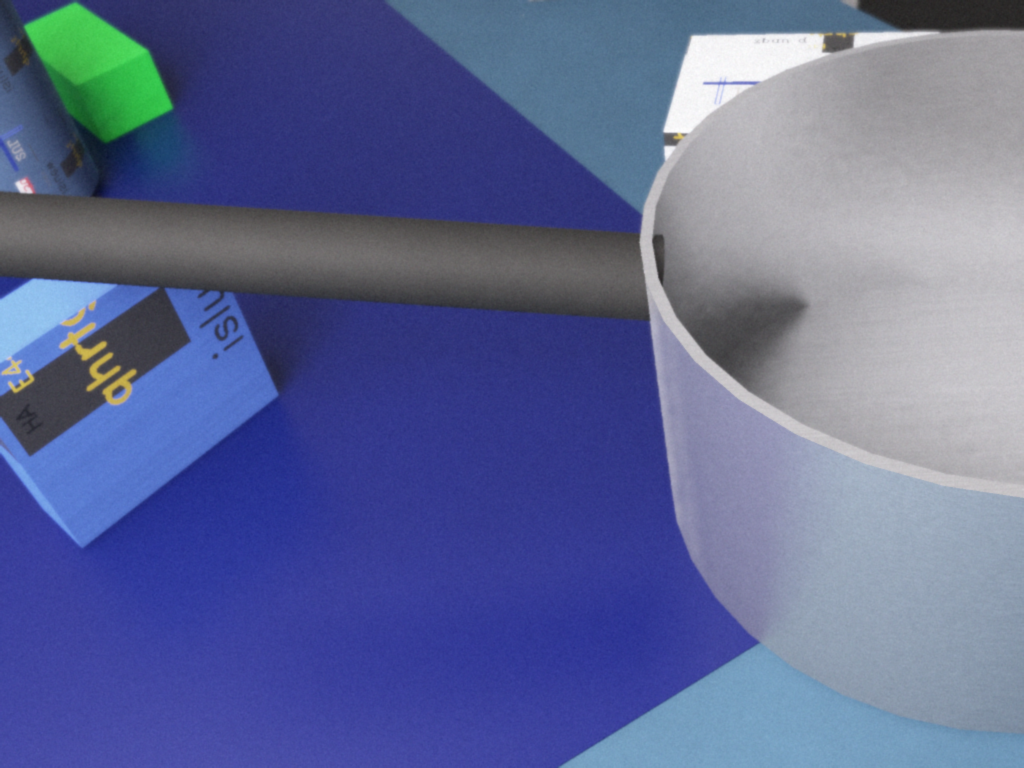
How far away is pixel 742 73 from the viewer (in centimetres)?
37.9

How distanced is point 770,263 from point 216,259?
0.584 ft

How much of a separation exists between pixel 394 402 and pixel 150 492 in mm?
87

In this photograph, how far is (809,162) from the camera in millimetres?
333

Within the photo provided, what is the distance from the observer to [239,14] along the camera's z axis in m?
0.62

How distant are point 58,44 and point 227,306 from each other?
0.909 ft

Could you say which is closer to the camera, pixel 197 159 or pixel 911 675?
pixel 911 675

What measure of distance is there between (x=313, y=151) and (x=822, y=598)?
337 millimetres

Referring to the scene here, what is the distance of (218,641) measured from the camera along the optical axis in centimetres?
32.0

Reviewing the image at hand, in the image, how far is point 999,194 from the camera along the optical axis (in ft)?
1.12

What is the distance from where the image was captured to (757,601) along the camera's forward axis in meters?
0.28

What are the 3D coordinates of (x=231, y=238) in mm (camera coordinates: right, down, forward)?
(-69, -36, 268)

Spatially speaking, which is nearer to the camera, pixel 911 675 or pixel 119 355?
pixel 911 675

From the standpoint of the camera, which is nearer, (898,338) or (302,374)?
(898,338)

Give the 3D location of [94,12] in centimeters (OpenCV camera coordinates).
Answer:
(-25.1, -22.3, 65.1)

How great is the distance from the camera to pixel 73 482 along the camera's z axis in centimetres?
34.0

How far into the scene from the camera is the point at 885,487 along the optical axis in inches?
8.34
